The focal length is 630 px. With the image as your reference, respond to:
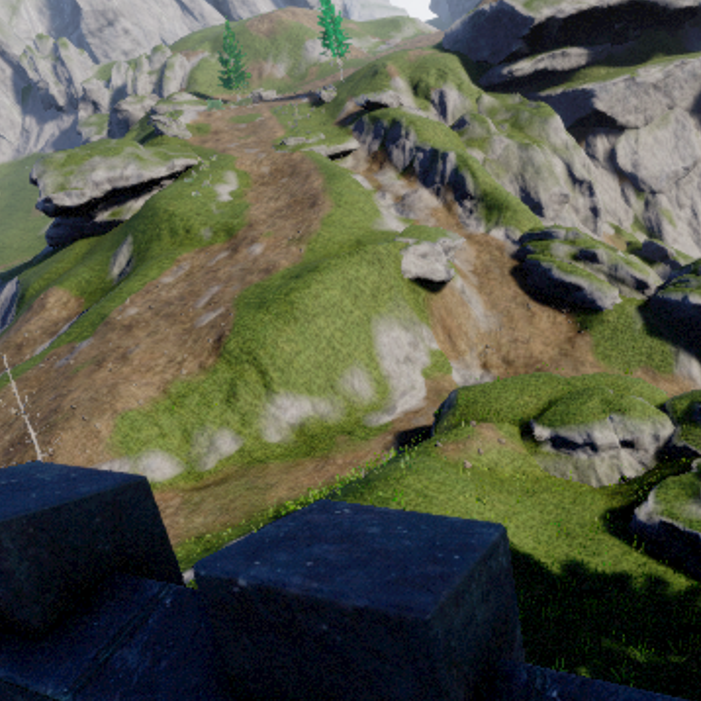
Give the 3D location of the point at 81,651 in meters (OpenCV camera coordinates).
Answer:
(-1.77, 1.96, 4.49)

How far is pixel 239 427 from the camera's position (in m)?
31.0

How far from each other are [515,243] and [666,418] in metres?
21.8

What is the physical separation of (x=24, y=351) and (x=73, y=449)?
57.7 feet

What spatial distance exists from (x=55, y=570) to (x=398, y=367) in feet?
99.7

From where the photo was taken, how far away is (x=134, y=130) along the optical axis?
7168 cm

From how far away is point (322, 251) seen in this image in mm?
39306

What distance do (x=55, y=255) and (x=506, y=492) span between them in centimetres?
4798

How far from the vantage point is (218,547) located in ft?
77.6

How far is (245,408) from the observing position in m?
31.4

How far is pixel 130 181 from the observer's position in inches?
2116

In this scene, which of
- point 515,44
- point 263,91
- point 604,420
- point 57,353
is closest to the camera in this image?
point 604,420

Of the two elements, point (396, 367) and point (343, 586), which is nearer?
point (343, 586)

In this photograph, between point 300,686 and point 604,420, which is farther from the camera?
point 604,420

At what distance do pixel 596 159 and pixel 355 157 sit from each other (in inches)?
1061

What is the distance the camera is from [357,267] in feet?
116

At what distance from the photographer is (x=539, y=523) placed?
2090 centimetres

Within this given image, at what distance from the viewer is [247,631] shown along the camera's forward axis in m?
3.48

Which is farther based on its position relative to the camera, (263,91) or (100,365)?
(263,91)

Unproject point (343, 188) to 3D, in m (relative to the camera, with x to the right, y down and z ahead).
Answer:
(-0.48, -12.09, 45.65)

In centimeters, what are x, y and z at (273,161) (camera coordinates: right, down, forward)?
(-674, -1671, 5418)

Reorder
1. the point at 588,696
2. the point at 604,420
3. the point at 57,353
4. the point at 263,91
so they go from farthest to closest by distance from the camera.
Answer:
the point at 263,91 > the point at 57,353 > the point at 604,420 > the point at 588,696

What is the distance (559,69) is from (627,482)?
2193 inches
